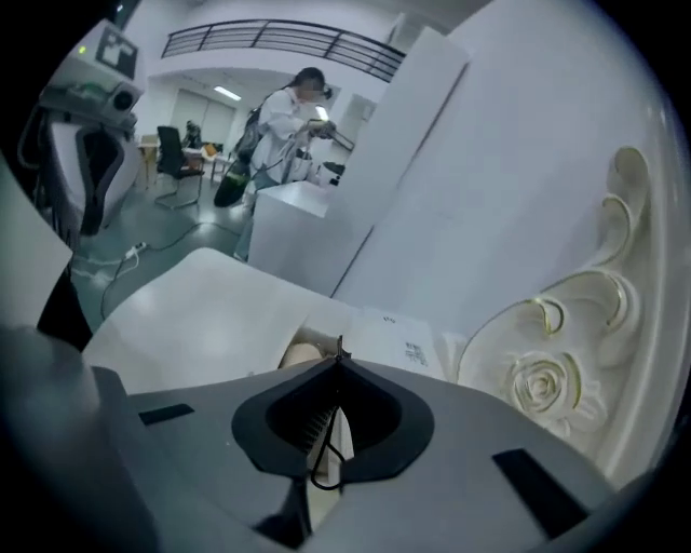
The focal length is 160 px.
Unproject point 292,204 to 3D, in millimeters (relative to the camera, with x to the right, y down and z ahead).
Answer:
(-258, -356, 747)

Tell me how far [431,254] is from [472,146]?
310 mm

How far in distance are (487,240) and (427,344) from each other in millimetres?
190

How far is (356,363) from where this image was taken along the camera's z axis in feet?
0.326

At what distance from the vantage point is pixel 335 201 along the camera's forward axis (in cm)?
72.9

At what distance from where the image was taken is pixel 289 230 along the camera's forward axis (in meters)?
0.816

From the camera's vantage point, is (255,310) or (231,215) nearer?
(255,310)

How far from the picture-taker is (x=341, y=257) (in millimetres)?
880

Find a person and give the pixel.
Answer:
(286, 119)

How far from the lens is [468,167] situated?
28.7 cm

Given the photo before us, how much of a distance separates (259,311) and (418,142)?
0.847 meters

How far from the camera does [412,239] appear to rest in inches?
16.81

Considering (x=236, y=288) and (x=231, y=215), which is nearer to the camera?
(x=236, y=288)

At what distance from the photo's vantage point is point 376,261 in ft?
1.979

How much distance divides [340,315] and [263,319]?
5.50 inches

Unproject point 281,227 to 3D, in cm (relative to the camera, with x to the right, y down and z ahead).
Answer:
(-33.2, -26.0, 80.8)

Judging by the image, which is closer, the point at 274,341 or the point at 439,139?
the point at 274,341

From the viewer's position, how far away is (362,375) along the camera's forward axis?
86mm
